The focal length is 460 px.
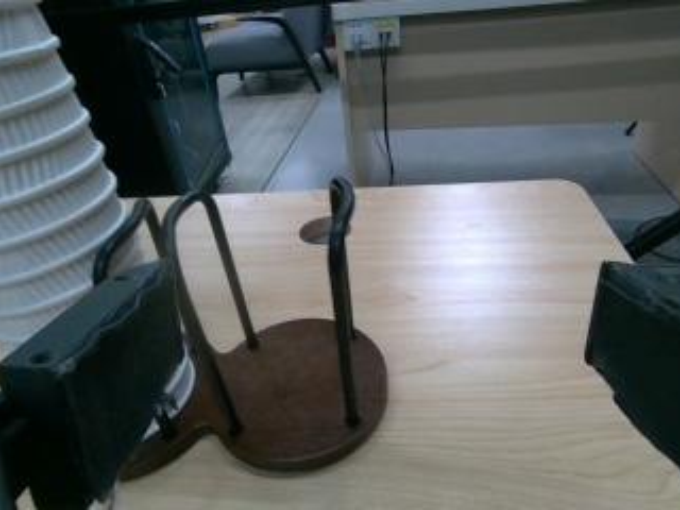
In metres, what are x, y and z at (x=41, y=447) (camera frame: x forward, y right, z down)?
(0.063, -0.041, 0.026)

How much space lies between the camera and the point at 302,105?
2.992 meters

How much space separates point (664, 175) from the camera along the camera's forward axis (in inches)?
68.25

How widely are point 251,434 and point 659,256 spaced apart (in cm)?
149.8

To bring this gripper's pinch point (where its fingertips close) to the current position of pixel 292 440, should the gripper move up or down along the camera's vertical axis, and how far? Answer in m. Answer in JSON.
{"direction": "down", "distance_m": 0.090}

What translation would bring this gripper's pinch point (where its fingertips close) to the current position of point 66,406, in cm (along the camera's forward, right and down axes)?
(-5.1, -4.6, 1.2)

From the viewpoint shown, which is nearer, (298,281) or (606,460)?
(606,460)

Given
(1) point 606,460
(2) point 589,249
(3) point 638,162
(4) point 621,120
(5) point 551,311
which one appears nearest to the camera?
(1) point 606,460

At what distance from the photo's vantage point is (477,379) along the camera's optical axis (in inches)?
10.91

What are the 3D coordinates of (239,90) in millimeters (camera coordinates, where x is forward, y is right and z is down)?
(3471, -758, -1240)

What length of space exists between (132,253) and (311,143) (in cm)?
225.4

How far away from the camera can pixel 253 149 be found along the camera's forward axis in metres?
2.406

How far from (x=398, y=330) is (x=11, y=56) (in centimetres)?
25.3

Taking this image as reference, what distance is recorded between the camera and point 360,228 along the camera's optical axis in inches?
17.10

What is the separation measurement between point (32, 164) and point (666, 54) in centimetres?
164.9

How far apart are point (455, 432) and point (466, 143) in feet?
7.057

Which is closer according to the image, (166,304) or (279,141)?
(166,304)

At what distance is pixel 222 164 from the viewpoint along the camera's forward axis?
2120 mm

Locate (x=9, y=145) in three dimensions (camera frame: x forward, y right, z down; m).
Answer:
(0.166, -0.119, -0.040)

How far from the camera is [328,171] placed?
2086 mm

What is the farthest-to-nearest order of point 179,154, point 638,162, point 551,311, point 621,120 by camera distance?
point 638,162, point 179,154, point 621,120, point 551,311

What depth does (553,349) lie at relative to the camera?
0.953 ft

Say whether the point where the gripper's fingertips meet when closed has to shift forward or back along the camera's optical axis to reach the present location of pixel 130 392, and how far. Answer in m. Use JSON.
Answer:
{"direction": "back", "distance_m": 0.037}

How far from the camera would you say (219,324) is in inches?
13.63

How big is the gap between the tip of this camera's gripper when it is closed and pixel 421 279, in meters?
0.256

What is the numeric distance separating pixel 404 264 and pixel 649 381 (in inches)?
11.96

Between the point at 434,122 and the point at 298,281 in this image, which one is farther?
the point at 434,122
